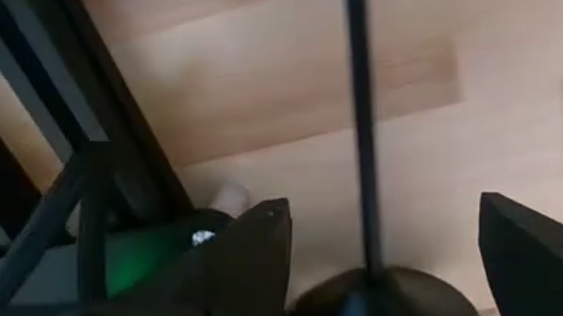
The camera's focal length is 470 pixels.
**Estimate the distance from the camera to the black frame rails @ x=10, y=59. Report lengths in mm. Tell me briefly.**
140 millimetres.

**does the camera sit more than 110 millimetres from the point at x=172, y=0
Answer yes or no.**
Yes

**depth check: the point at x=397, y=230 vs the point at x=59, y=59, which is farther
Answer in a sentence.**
The point at x=397, y=230 is the farther one.

